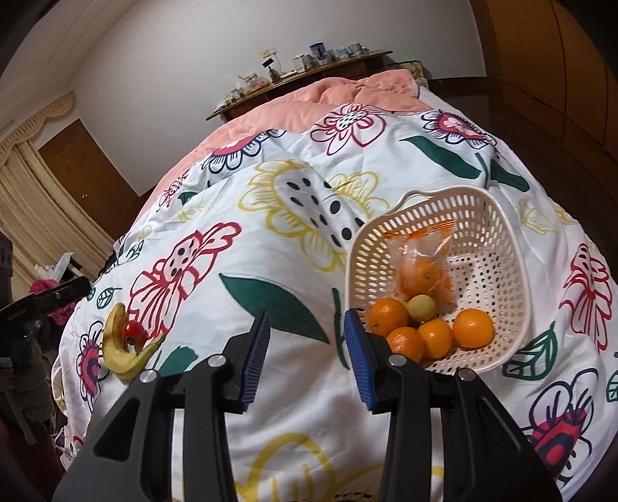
Q: distance between the surface at (231, 384) and the surface at (247, 273)?
0.139 metres.
What depth would a depth sensor at the camera report for the surface at (331, 62)?
1.792 metres.
Between the surface at (215, 68) and the surface at (211, 216), what's the distance?
2.862 metres.
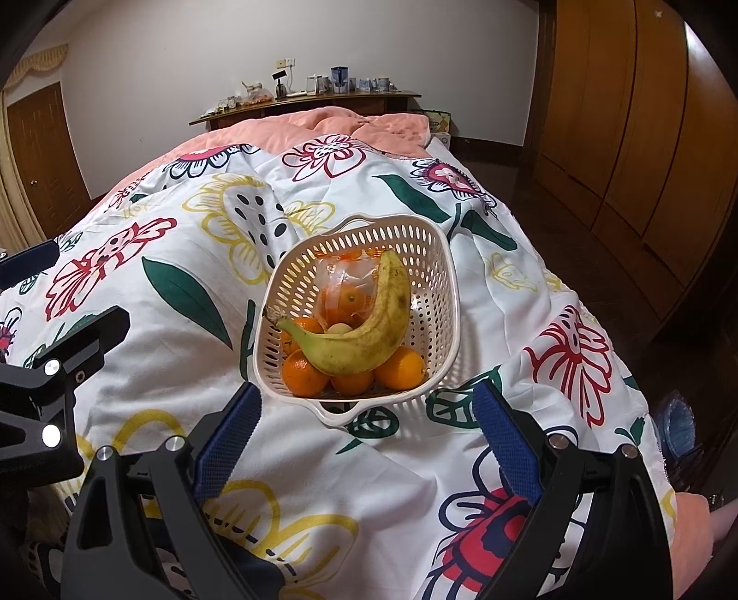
Q: distance between the surface at (572, 261) and the surface at (370, 166)?
1.516 metres.
What depth would a depth sensor at the camera report for the surface at (452, 430)?
0.177 metres.
Between the surface at (452, 430) and the surface at (326, 269), what's the distance?
0.185 metres.
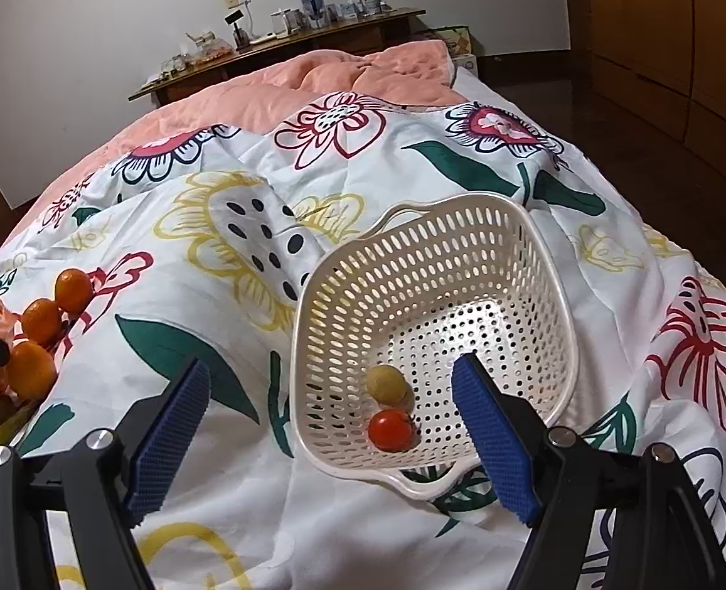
Q: distance between the surface at (555, 444) and the surface at (475, 244)?
0.207 metres.
What depth would a depth sensor at the camera report for the surface at (555, 444)?
0.074 metres.
Between the surface at (481, 20) and the surface at (507, 80), what's the distance?
0.543 metres.
